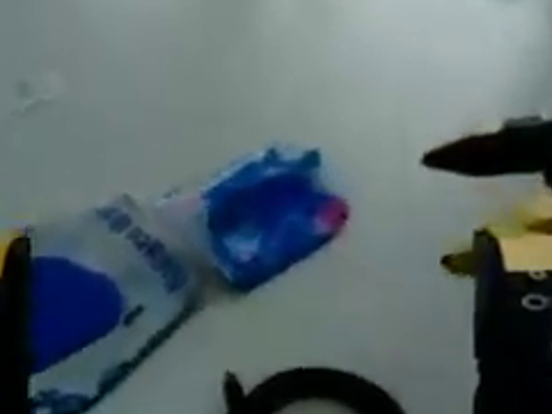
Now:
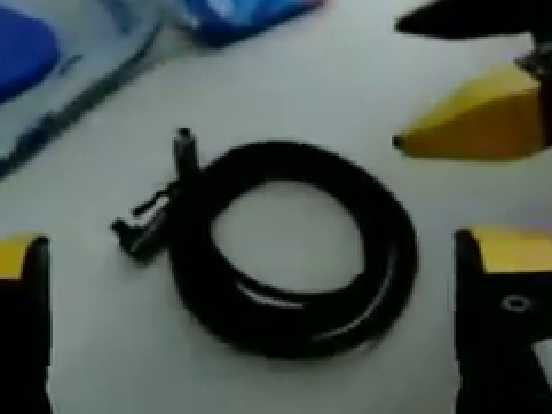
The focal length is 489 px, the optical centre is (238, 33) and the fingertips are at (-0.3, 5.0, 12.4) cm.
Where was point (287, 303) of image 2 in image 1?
out of view
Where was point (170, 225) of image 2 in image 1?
out of view
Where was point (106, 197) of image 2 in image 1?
out of view
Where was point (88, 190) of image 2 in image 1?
out of view
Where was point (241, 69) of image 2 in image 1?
[271, 306]
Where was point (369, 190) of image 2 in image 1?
[378, 399]
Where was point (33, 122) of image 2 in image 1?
[111, 369]
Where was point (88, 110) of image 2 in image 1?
[151, 352]
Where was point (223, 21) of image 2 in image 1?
[252, 267]
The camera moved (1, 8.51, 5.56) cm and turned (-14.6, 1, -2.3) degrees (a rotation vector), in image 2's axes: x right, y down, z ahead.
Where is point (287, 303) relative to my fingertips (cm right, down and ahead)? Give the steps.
In image 1: out of view, so can't triangulate
Depth by eye ≈ 16.8 cm
Right of the camera ≈ 1.9 cm
Down from the camera ≈ 10.4 cm
Offset = (right, down, depth) − fingertips = (1.9, 10.4, 16.8) − (-0.3, 5.0, 12.4) = (2.2, 5.4, 4.4) cm
Is that point where the fingertips would close? no
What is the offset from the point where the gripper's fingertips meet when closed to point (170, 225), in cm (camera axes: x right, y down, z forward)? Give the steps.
In image 1: out of view, so can't triangulate
Depth by eye ≈ 18.5 cm
Right of the camera ≈ -2.7 cm
Down from the camera ≈ 7.7 cm
Offset = (right, down, depth) − fingertips = (-2.7, 7.7, 18.5) − (-0.3, 5.0, 12.4) = (-2.4, 2.7, 6.1) cm
Is that point where the fingertips would close? no
